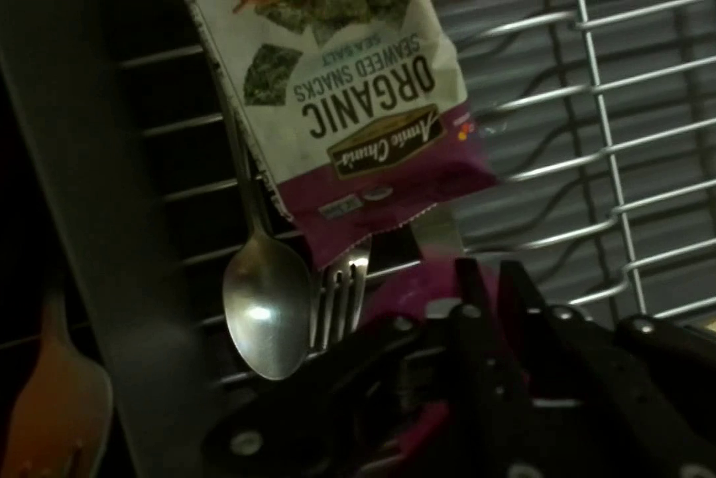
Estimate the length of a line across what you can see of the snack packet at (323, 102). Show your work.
Real size ≈ 8.4 cm
Endpoints: (246, 138), (452, 44)
Apparent size = sqrt((452 - 246)^2 + (138 - 44)^2) = 226 px
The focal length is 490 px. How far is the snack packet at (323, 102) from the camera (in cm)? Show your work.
Distance from the camera = focal length * real size / apparent size = 490 * 8.4 / 226 = 18.2 cm
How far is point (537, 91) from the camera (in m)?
0.262
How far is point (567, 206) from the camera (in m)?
0.270
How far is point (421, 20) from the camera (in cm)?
17.8
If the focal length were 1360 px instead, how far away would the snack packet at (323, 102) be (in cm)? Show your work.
Distance from the camera = focal length * real size / apparent size = 1360 * 8.4 / 226 = 50.5 cm
